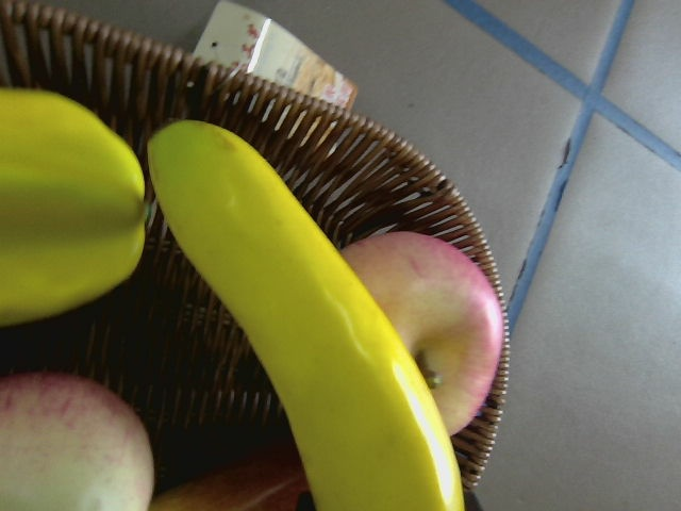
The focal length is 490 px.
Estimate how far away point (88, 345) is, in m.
0.192
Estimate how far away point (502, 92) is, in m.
0.267
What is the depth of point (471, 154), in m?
0.264
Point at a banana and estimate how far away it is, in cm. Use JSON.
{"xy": [375, 446], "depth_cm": 10.8}
